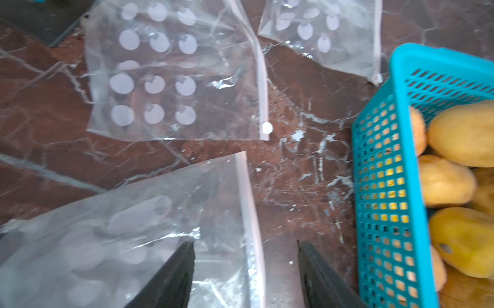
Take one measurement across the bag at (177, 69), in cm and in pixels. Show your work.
True span: about 22.9 cm
Edges: (88, 70), (265, 69)
Span in the image = sqrt((265 - 88)^2 + (70 - 69)^2) = 177 px
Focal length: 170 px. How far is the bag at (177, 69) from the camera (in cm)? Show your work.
Depth = focal length * true span / span in the image = 170 * 22.9 / 177 = 22.0 cm
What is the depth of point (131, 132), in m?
0.216
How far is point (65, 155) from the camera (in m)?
0.202
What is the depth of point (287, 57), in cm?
28.5
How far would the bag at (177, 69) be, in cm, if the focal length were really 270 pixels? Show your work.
Depth = focal length * true span / span in the image = 270 * 22.9 / 177 = 34.9 cm
